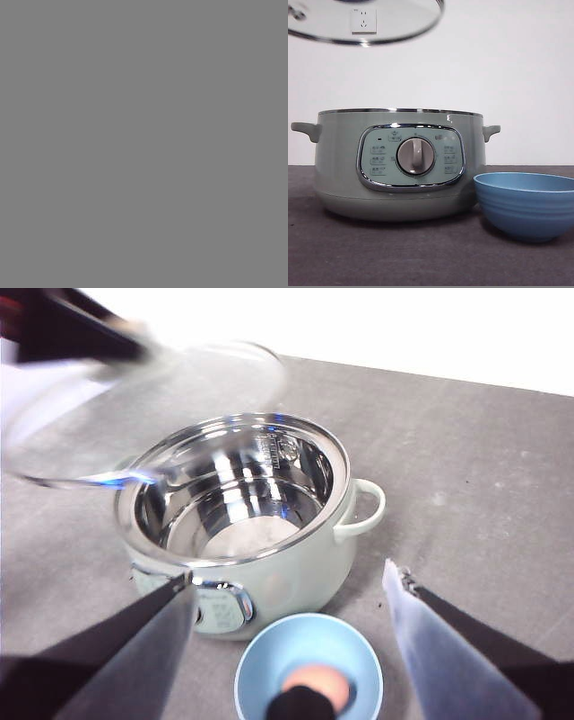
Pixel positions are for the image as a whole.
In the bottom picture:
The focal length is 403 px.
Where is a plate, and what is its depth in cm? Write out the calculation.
Position in the image: (256, 667)
Endpoints: (237, 666), (380, 666)
Size in the image = 380 − 237 = 143 px
Actual size ≈ 11.8 cm
Distance from the camera = focal length × actual size / size in the image = 403 × 11.8 / 143 = 33.3 cm
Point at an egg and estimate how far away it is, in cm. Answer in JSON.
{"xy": [314, 680], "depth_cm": 34.8}
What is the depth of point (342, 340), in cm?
83.9
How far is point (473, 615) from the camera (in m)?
0.413
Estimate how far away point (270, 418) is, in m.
0.463
